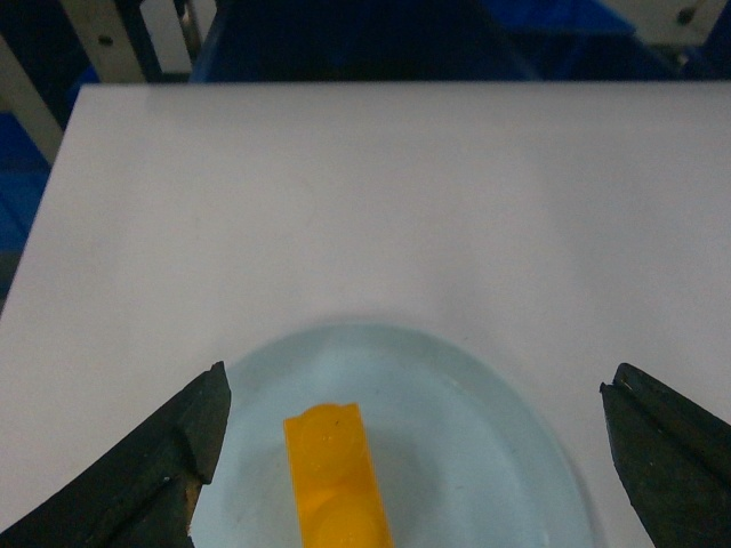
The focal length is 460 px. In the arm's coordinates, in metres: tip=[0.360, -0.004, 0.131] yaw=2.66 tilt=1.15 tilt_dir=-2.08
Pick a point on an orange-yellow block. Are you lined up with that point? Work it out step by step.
Orange-yellow block: pixel (337, 473)
Going straight down, the gripper lands at: (385, 501)
Error right in the picture ≈ -0.019 m
Error up in the picture ≈ -0.001 m
Picture right, in the arm's axes = (cos(yaw), sin(yaw)) = (cos(2.66), sin(2.66)) = (-0.886, 0.463)
Picture up, in the arm's axes = (-sin(yaw), cos(yaw)) = (-0.463, -0.886)
Move = error right × picture right + error up × picture up = -0.019 × (-0.886, 0.463) + (-0.001) × (-0.463, -0.886) = (0.017, -0.008) m
Target = tip + move = (0.360, -0.004) + (0.017, -0.008) = (0.377, -0.012) m
Distance to move = √(0.017² + (-0.008)²) = 0.019 m
Lined up (within 0.02 m)? 0.019 < 0.02, so yes
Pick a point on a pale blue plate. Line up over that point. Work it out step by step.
Pale blue plate: pixel (480, 400)
Going straight down, the gripper lands at: (385, 501)
Error right in the picture ≈ 0.047 m
Error up in the picture ≈ 0.044 m
Picture right, in the arm's axes = (cos(yaw), sin(yaw)) = (cos(2.66), sin(2.66)) = (-0.886, 0.463)
Picture up, in the arm's axes = (-sin(yaw), cos(yaw)) = (-0.463, -0.886)
Move = error right × picture right + error up × picture up = 0.047 × (-0.886, 0.463) + 0.044 × (-0.463, -0.886) = (-0.062, -0.017) m
Target = tip + move = (0.360, -0.004) + (-0.062, -0.017) = (0.298, -0.021) m
Distance to move = √((-0.062)² + (-0.017)²) = 0.064 m
Already lined up (within 0.02 m)? 0.064 ≥ 0.02, so no
